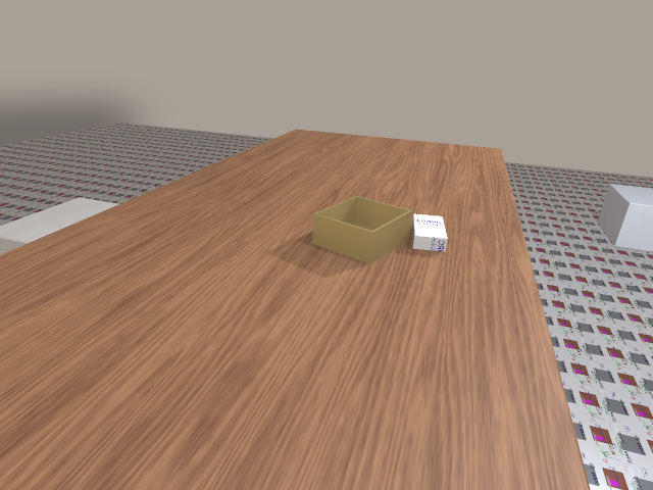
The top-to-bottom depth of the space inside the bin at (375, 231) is 0.03 m.
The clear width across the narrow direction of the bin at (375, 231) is 0.07 m.
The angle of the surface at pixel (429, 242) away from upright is 1°.
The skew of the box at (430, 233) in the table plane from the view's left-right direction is 81°.
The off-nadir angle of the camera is 65°.
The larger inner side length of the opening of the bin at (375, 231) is 0.08 m.
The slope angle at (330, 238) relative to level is 90°.
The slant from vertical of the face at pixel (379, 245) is 0°.
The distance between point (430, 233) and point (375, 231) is 0.09 m.
